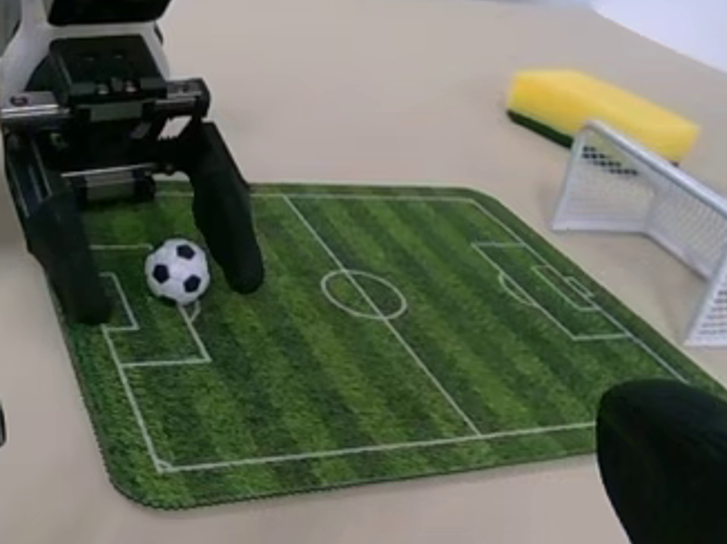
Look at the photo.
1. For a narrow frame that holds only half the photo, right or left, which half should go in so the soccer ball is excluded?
right
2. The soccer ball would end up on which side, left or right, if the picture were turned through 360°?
left
